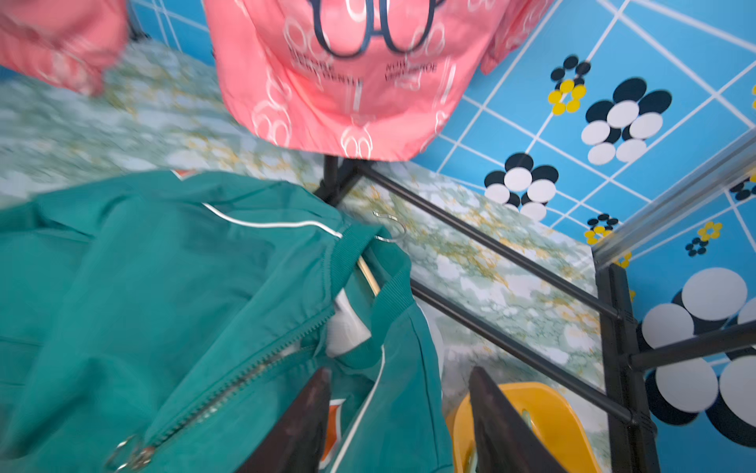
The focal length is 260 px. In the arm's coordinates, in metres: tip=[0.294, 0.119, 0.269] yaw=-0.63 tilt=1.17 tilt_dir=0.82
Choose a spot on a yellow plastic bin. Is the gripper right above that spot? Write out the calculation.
Yellow plastic bin: at (551, 409)
Going straight down, the gripper lands at: (355, 418)
Error right in the picture ~ 0.254 m
Error up in the picture ~ 0.029 m
Picture right, in the arm's axes = (cos(yaw), sin(yaw)) = (cos(-0.63), sin(-0.63)) = (0.808, -0.589)
Picture up, in the arm's axes = (-sin(yaw), cos(yaw)) = (0.589, 0.808)
Move = error right * picture right + error up * picture up = 0.254 * (0.808, -0.589) + 0.029 * (0.589, 0.808) = (0.222, -0.126) m
New position = tip + move = (0.294, 0.119) + (0.222, -0.126) = (0.516, -0.007) m
Length of the move = sqrt(0.222**2 + (-0.126)**2) = 0.255 m
Lined up (within 0.02 m)? 0.255 >= 0.02, so no
